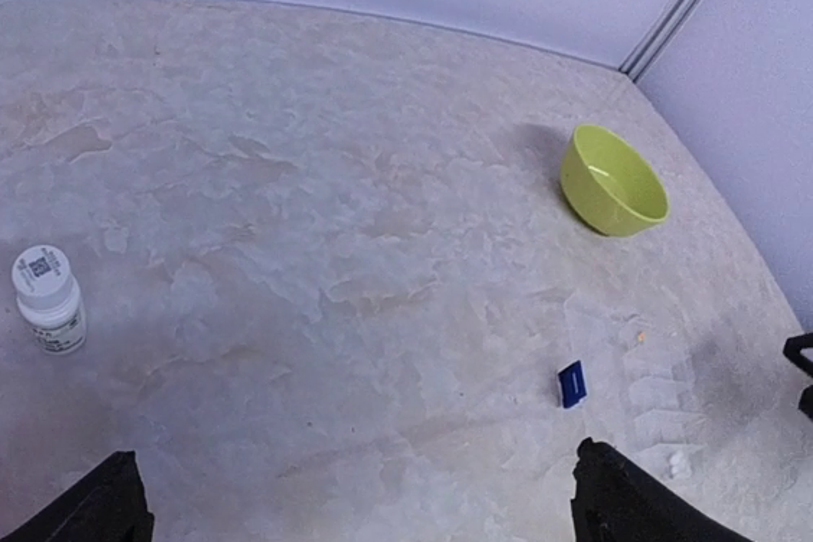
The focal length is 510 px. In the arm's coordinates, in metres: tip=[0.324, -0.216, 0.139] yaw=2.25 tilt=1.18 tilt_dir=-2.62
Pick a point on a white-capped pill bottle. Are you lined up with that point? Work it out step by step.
White-capped pill bottle: pixel (46, 299)
Going straight down, the gripper lands at: (254, 536)
Error right in the picture ≈ -0.098 m
Error up in the picture ≈ 0.073 m
Picture right, in the arm's axes = (cos(yaw), sin(yaw)) = (cos(2.25), sin(2.25)) = (-0.628, 0.778)
Picture up, in the arm's axes = (-sin(yaw), cos(yaw)) = (-0.778, -0.628)
Move = error right × picture right + error up × picture up = -0.098 × (-0.628, 0.778) + 0.073 × (-0.778, -0.628) = (0.005, -0.122) m
Target = tip + move = (0.324, -0.216) + (0.005, -0.122) = (0.329, -0.338) m
Distance to move = √(0.005² + (-0.122)²) = 0.122 m
Lined up (within 0.02 m)? 0.122 ≥ 0.02, so no
